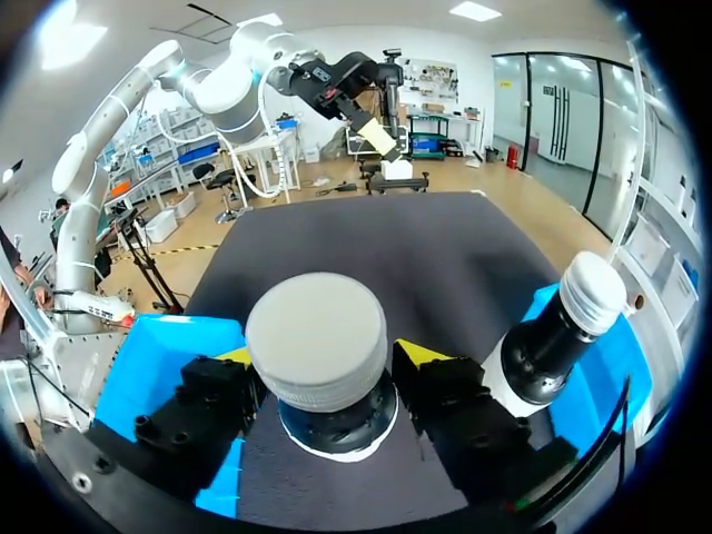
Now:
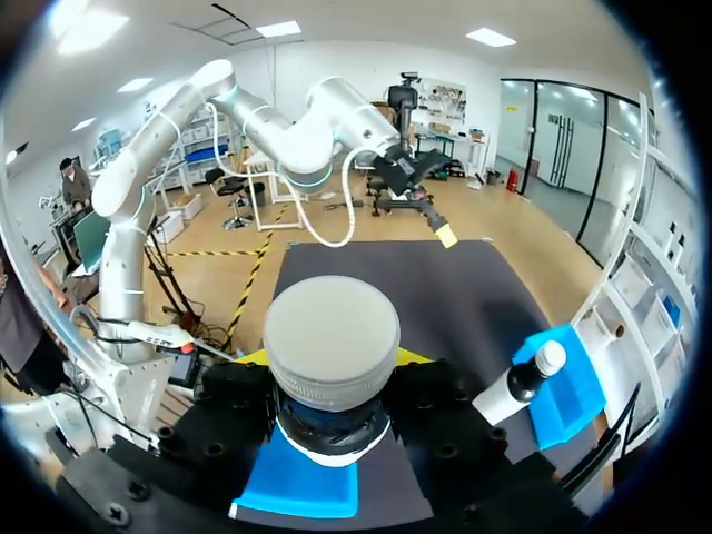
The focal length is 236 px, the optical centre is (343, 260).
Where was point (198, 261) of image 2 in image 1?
[188, 256]
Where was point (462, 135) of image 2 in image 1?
[457, 113]
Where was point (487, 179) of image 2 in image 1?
[486, 157]
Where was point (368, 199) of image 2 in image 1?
[361, 182]
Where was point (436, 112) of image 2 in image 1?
[428, 93]
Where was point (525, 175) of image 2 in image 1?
[525, 151]
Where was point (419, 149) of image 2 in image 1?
[413, 130]
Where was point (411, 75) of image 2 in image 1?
[393, 51]
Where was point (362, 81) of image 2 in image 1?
hidden
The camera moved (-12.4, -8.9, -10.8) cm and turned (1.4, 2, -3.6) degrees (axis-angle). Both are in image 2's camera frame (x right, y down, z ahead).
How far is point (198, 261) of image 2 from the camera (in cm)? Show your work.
Match in image 1: (188, 256)
Lens distortion: too large to triangulate
Estimated depth ≈ 181.8 cm
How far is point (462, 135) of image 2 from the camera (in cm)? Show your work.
Match in image 1: (457, 113)
Lens distortion: too large to triangulate
Estimated depth ≈ 359.2 cm
